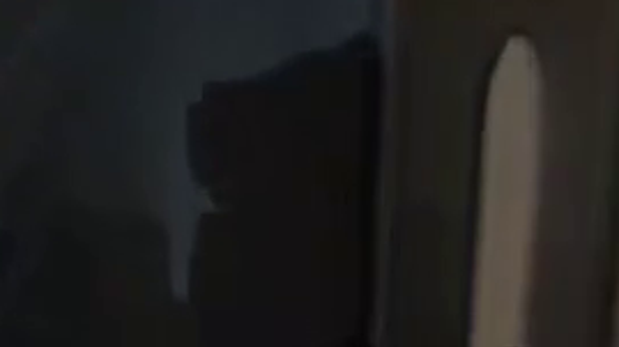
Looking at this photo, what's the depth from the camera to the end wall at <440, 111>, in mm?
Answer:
about 127 mm
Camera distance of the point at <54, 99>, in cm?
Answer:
about 12.7 cm
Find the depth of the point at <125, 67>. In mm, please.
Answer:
about 127 mm
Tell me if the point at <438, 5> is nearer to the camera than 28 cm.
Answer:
yes
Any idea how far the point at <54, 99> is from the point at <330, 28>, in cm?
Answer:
about 4.6 cm
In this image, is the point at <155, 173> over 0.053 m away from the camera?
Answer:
yes
